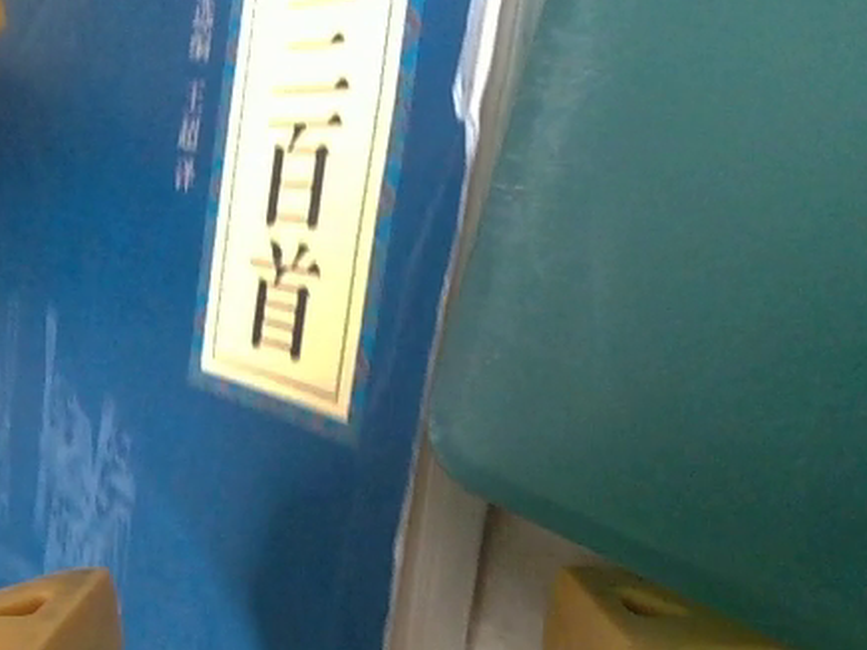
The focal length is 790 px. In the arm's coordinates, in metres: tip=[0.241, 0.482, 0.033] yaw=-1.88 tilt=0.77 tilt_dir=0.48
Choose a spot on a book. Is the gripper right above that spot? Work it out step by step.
Book: at (96, 350)
Going straight down, the gripper lands at: (377, 585)
Error right in the picture ≈ -0.057 m
Error up in the picture ≈ 0.031 m
Picture right, in the arm's axes = (cos(yaw), sin(yaw)) = (cos(-1.88), sin(-1.88)) = (-0.304, -0.953)
Picture up, in the arm's axes = (-sin(yaw), cos(yaw)) = (0.953, -0.304)
Move = error right × picture right + error up × picture up = -0.057 × (-0.304, -0.953) + 0.031 × (0.953, -0.304) = (0.047, 0.045) m
New position = tip + move = (0.241, 0.482) + (0.047, 0.045) = (0.288, 0.527) m
Distance to move = √(0.047² + 0.045²) = 0.065 m
Lined up (within 0.02 m)? 0.065 ≥ 0.02, so no
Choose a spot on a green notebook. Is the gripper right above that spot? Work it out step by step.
Green notebook: at (730, 231)
Going straight down, the gripper lands at: (377, 585)
Error right in the picture ≈ 0.045 m
Error up in the picture ≈ 0.040 m
Picture right, in the arm's axes = (cos(yaw), sin(yaw)) = (cos(-1.88), sin(-1.88)) = (-0.304, -0.953)
Picture up, in the arm's axes = (-sin(yaw), cos(yaw)) = (0.953, -0.304)
Move = error right × picture right + error up × picture up = 0.045 × (-0.304, -0.953) + 0.040 × (0.953, -0.304) = (0.024, -0.055) m
New position = tip + move = (0.241, 0.482) + (0.024, -0.055) = (0.265, 0.427) m
Distance to move = √(0.024² + (-0.055)²) = 0.060 m
Lined up (within 0.02 m)? 0.060 ≥ 0.02, so no
